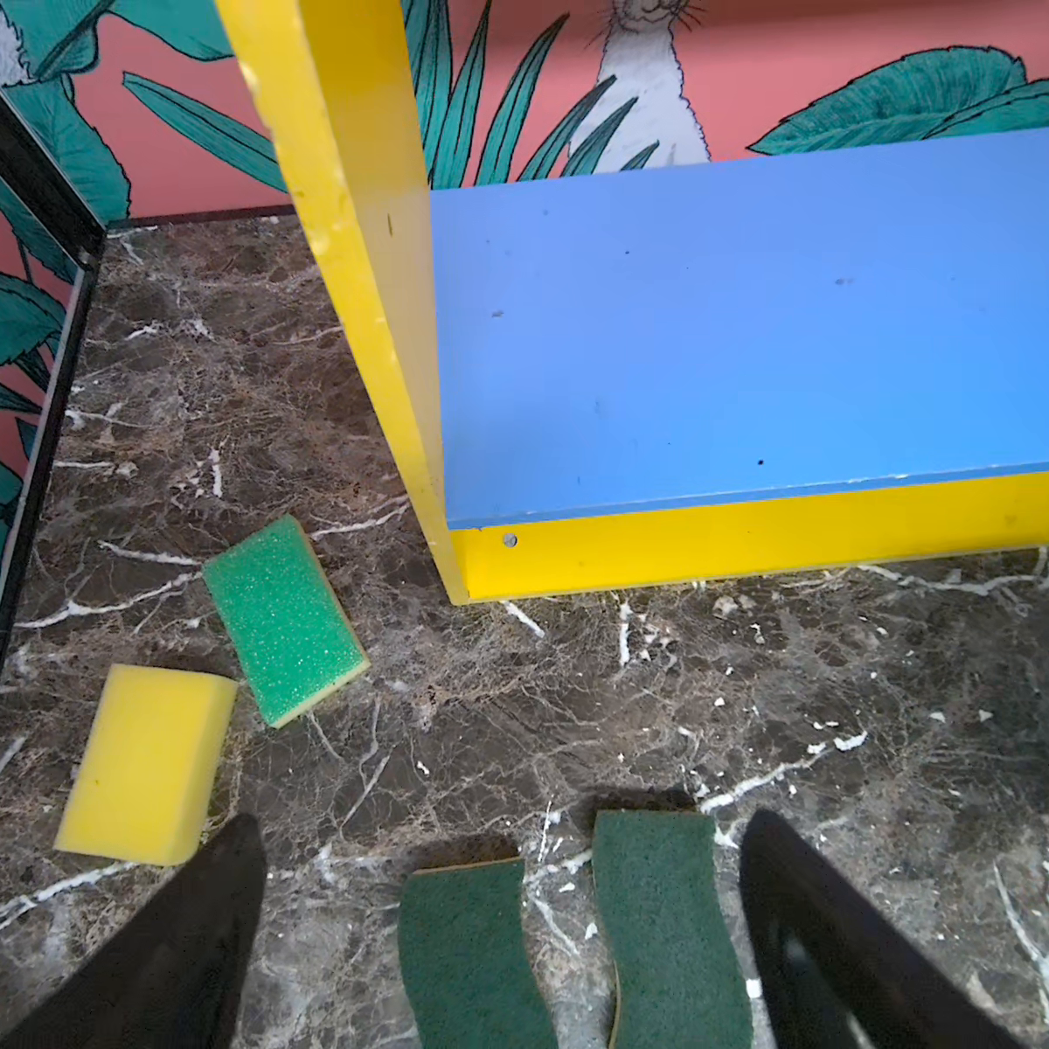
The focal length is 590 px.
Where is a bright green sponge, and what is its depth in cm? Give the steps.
Location: (301, 653)
Endpoints: (242, 542), (320, 699)
Span in the image = √((320 − 242)² + (699 − 542)²) = 175 px
Physical span ≈ 11.6 cm
Depth = focal length × physical span / span in the image = 590 × 11.6 / 175 = 39.1 cm
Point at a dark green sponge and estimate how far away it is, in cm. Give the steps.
Location: (685, 1007)
Endpoints: (604, 937), (724, 925)
Span in the image = √((724 − 604)² + (937 − 925)²) = 121 px
Physical span ≈ 6.4 cm
Depth = focal length × physical span / span in the image = 590 × 6.4 / 121 = 31.2 cm
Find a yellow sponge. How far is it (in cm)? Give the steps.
Location: (138, 802)
Endpoints: (85, 749), (212, 780)
Span in the image = √((212 − 85)² + (780 − 749)²) = 131 px
Physical span ≈ 7.6 cm
Depth = focal length × physical span / span in the image = 590 × 7.6 / 131 = 34.2 cm
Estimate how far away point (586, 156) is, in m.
0.56
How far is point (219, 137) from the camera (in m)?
0.52
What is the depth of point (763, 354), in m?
0.30
